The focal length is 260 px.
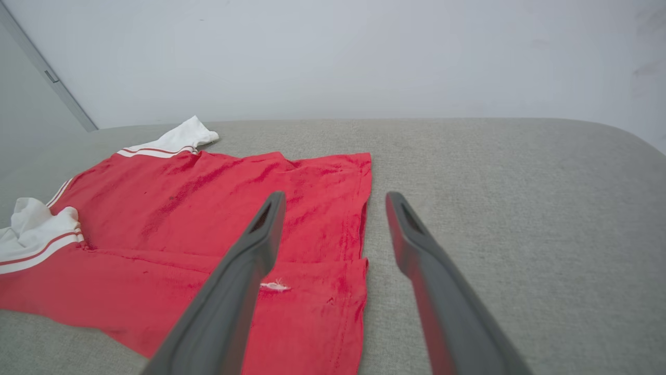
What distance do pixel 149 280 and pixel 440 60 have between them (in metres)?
0.56

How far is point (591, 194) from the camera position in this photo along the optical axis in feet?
0.80

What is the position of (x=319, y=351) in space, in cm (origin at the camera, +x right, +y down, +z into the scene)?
(-0.8, 10.9, 16.5)

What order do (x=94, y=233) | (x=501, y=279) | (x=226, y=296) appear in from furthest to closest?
(x=94, y=233), (x=501, y=279), (x=226, y=296)

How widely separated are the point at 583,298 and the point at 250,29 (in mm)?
640

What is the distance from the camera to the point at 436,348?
6.2 cm

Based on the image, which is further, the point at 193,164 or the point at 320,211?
the point at 193,164

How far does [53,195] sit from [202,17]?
1.410ft

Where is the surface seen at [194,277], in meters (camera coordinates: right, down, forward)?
(-0.119, 0.080, 0.217)

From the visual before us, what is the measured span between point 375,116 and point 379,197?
0.37 m

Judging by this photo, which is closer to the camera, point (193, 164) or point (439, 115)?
point (193, 164)

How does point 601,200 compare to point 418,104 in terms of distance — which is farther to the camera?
point 418,104

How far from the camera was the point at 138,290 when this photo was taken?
21.5cm

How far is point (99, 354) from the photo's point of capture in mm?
185

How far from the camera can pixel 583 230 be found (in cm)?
21.4

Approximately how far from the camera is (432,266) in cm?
7.2

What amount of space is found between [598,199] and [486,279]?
160mm

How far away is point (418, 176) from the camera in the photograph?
0.29 meters

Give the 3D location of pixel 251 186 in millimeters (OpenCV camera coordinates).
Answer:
(-95, 2, 299)

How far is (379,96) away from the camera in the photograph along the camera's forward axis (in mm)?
558

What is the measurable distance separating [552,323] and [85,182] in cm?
54.3

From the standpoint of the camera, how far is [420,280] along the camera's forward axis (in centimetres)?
7.3

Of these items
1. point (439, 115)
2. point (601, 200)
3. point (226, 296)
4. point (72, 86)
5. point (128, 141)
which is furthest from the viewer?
point (72, 86)
